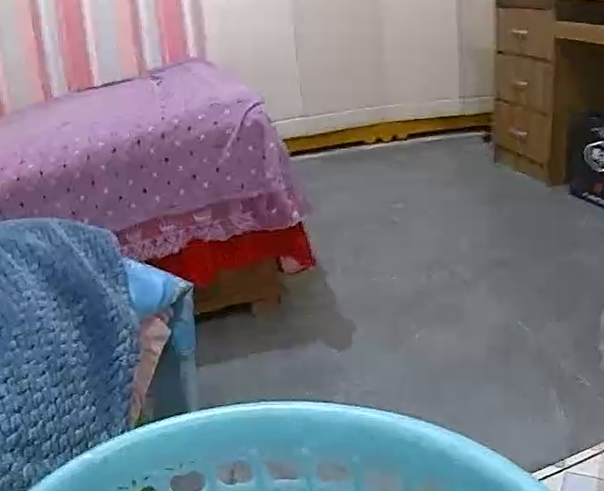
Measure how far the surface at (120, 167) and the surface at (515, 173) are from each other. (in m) 1.54
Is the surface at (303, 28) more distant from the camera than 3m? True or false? False.
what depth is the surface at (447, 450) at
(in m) 0.20
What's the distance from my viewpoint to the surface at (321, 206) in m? 1.93
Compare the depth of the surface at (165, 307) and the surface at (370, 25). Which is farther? surface at (370, 25)
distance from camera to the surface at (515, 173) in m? 2.06
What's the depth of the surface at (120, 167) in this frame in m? 1.06
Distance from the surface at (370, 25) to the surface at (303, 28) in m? 0.31
